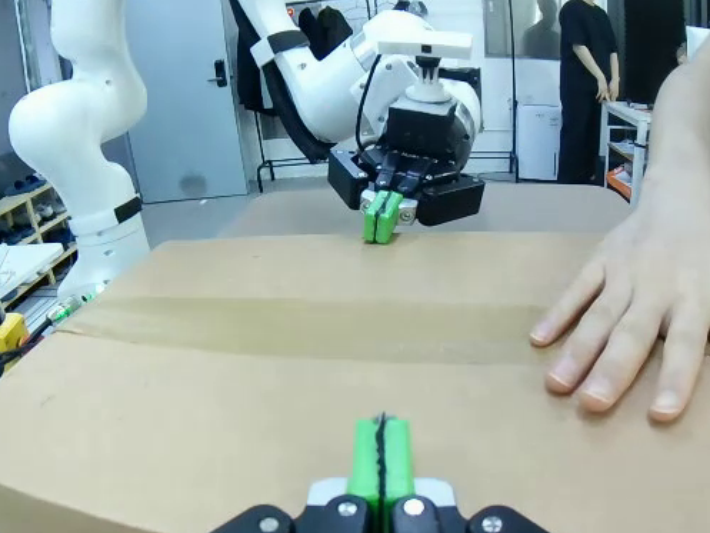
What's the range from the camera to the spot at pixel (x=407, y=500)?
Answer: 11.1 cm
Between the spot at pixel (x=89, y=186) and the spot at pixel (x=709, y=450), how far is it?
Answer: 72.1 cm
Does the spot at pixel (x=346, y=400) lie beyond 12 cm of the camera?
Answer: yes
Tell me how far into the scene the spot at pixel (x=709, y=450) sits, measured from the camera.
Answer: 14.1 cm
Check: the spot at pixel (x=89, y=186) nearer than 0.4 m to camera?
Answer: no
